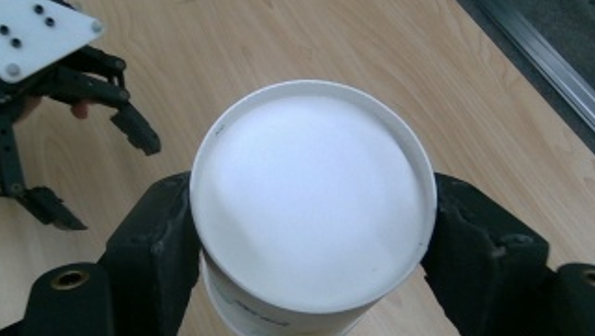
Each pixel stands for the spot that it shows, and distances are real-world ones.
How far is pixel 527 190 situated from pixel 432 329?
16.4cm

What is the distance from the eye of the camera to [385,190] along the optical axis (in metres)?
0.090

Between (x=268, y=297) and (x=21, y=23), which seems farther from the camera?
(x=21, y=23)

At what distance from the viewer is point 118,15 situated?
0.453 metres

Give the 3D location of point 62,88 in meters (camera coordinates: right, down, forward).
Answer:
(-0.155, -0.053, 0.259)

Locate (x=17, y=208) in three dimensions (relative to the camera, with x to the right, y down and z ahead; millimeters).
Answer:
(-261, 38, 359)

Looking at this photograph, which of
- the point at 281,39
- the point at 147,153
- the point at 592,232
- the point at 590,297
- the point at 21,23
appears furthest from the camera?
the point at 281,39

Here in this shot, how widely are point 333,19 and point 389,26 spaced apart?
63 mm

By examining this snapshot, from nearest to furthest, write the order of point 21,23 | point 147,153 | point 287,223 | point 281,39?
point 287,223 < point 21,23 < point 147,153 < point 281,39

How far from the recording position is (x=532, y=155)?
408mm

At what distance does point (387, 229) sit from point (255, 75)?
0.367 meters

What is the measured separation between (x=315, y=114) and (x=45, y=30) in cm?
18.8

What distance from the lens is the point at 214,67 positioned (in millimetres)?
431

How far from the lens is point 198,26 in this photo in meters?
0.452

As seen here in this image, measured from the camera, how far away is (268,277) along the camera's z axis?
80 millimetres

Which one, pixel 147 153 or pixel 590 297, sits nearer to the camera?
pixel 590 297

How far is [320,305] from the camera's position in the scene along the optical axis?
0.256 ft

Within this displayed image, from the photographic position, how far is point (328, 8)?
471mm

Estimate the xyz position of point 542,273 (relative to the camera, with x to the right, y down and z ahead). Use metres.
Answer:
(0.043, 0.019, 0.072)

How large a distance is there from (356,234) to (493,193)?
349 millimetres

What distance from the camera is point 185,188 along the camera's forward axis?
88 mm

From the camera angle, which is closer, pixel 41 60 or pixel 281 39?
pixel 41 60

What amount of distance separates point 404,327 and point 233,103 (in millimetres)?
264
